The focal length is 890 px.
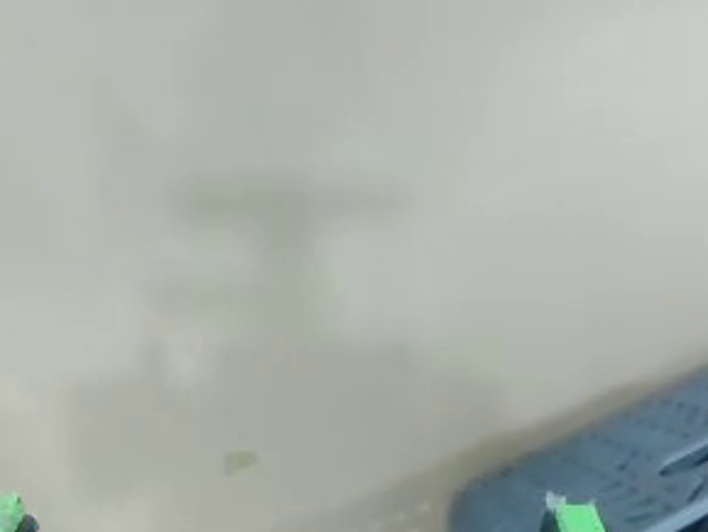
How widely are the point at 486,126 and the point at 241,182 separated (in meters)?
0.10

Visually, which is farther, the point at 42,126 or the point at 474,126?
the point at 474,126

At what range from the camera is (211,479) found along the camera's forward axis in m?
0.33

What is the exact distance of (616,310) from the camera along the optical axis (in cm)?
35.0

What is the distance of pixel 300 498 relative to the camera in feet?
1.09

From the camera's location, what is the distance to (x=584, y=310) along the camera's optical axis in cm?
34.8

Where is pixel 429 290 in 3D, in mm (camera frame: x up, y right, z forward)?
(-9, 29, 339)

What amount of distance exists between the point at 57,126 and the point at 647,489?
0.797 feet

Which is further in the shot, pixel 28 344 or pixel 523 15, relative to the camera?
pixel 523 15

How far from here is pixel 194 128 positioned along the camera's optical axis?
327 millimetres

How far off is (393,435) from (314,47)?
0.15 meters

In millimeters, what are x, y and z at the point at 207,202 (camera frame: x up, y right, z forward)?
(24, -54, 328)

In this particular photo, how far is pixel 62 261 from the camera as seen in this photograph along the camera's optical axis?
320 millimetres

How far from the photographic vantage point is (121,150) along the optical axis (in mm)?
323

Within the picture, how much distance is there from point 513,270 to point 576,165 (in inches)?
1.97

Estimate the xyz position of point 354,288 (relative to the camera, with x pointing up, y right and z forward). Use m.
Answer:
(-0.008, 0.000, 0.335)

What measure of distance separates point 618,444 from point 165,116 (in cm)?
20.7

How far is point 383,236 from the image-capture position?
1.105 ft

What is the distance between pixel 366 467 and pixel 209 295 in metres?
0.09

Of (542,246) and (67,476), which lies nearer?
(67,476)

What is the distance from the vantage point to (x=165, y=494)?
32.6 centimetres
